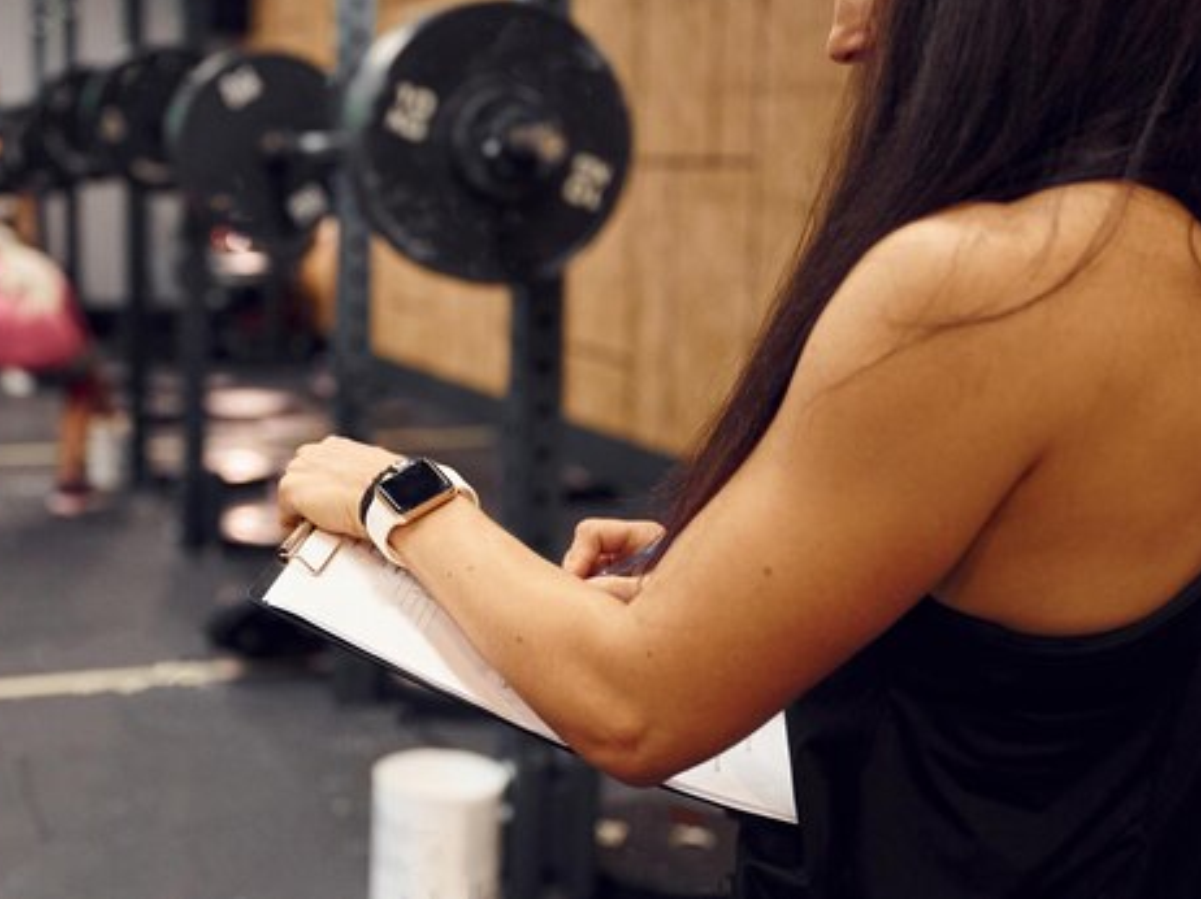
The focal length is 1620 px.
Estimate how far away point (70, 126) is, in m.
5.301
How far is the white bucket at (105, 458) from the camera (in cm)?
522.7
